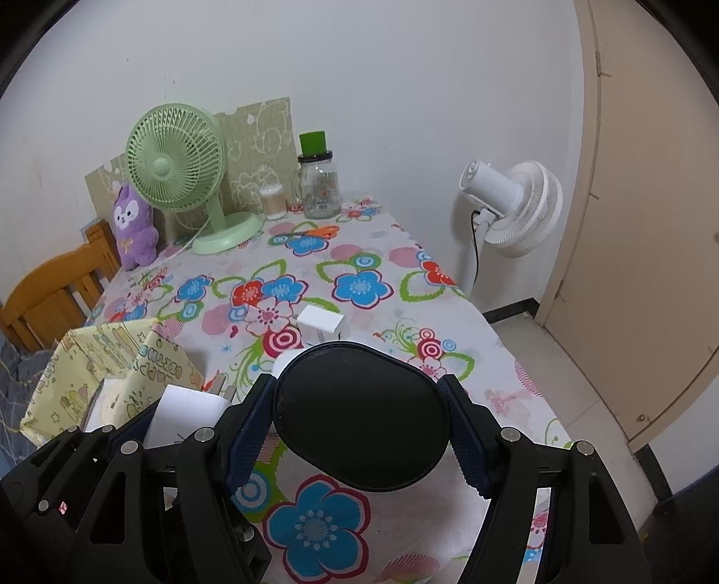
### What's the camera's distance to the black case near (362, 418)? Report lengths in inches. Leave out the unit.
3.9

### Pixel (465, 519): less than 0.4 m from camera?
yes

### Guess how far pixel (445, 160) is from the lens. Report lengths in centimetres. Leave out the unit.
68.2

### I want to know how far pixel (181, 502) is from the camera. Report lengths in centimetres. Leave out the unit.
4.5

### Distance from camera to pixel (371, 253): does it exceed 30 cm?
yes

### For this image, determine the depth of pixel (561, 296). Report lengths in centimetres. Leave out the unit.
103.2

